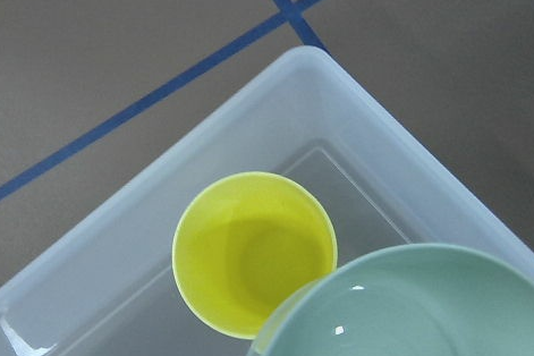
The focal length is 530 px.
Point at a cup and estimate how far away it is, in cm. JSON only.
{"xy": [255, 236], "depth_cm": 31.7}
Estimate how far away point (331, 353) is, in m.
0.218
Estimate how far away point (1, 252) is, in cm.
37.7
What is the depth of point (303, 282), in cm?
30.8
